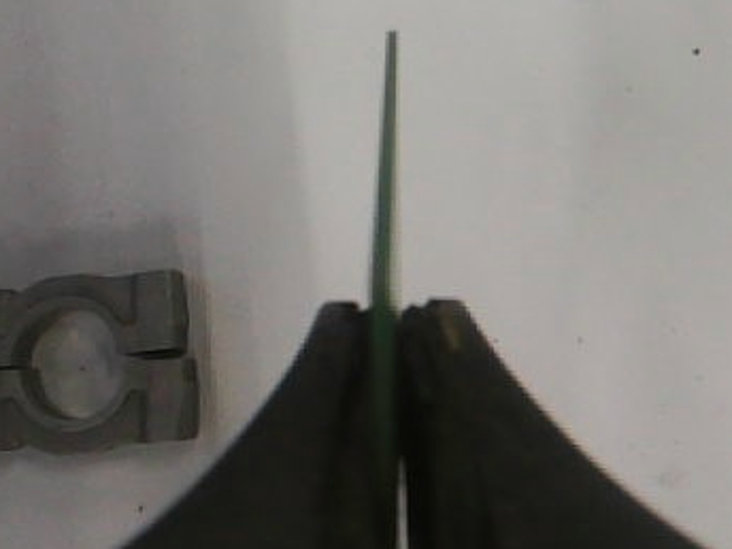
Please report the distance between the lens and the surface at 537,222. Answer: about 25.1 centimeters
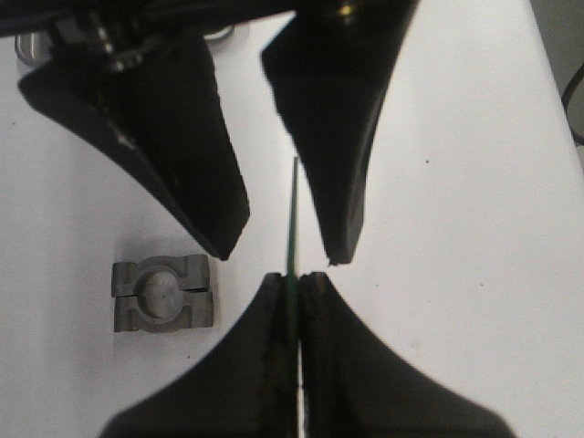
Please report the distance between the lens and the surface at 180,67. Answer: about 11.5 centimeters
